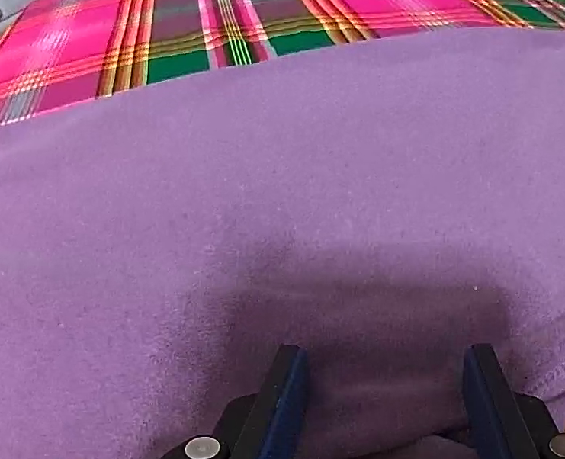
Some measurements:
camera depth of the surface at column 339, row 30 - 0.28 m.
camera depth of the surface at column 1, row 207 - 0.19 m.
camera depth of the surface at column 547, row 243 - 0.15 m.
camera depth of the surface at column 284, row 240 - 0.16 m.
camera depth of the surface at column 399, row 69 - 0.23 m.
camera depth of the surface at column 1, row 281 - 0.16 m.
